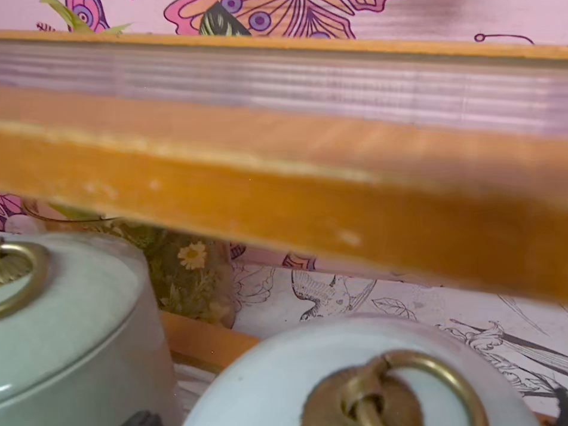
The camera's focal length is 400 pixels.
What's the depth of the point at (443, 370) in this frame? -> Approximately 7.4 centimeters.
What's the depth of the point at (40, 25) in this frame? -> Approximately 57.0 centimeters.
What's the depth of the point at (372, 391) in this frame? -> Approximately 7.0 centimeters.
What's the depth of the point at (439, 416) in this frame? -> Approximately 6.9 centimeters.
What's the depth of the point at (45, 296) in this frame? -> Approximately 12.1 centimeters.
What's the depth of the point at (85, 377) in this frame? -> Approximately 11.8 centimeters.
